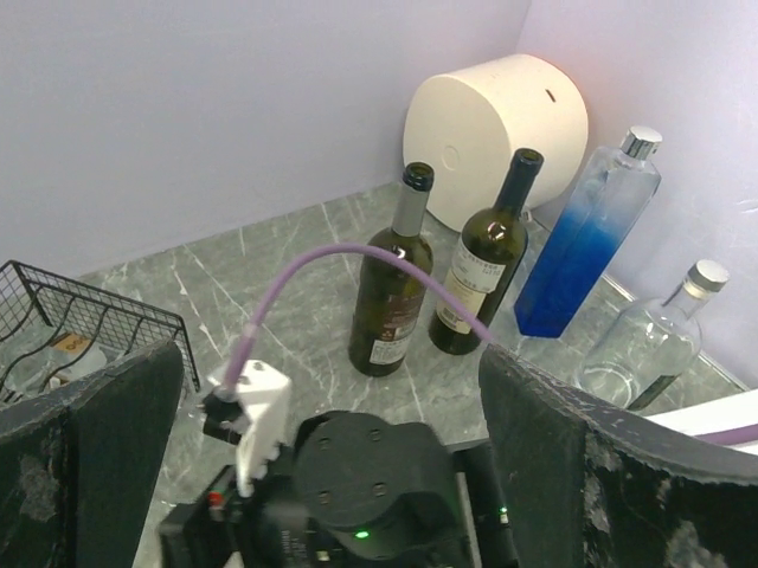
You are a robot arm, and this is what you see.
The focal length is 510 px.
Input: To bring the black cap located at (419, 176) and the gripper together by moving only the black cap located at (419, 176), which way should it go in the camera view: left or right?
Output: left
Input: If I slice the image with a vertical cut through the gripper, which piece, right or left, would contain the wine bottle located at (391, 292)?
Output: right
